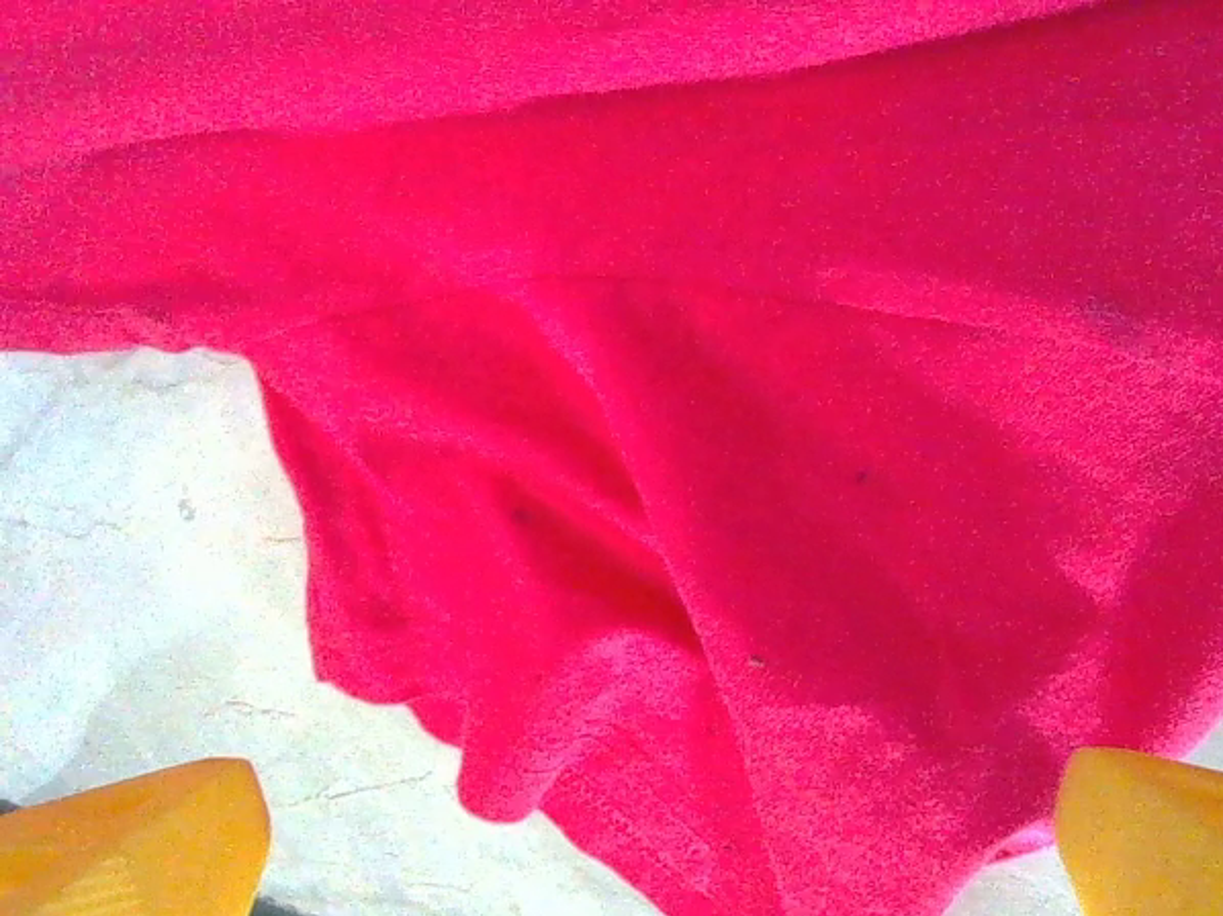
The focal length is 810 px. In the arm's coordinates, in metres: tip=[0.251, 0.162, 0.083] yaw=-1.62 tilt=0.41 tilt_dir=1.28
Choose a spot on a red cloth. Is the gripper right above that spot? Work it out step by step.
Red cloth: at (792, 454)
Spot straight below the gripper: (787, 574)
Error right in the picture ≈ -0.002 m
Error up in the picture ≈ 0.020 m
Picture right, in the arm's axes = (cos(yaw), sin(yaw)) = (cos(-1.62), sin(-1.62)) = (-0.049, -0.999)
Picture up, in the arm's axes = (-sin(yaw), cos(yaw)) = (0.999, -0.049)
Move = error right × picture right + error up × picture up = -0.002 × (-0.049, -0.999) + 0.020 × (0.999, -0.049) = (0.020, 0.001) m
Goal = tip + move = (0.251, 0.162) + (0.020, 0.001) = (0.271, 0.163) m
Distance to move = √(0.020² + 0.001²) = 0.02002 m
Lined up (within 0.02 m)? 0.02002 ≥ 0.02, so no
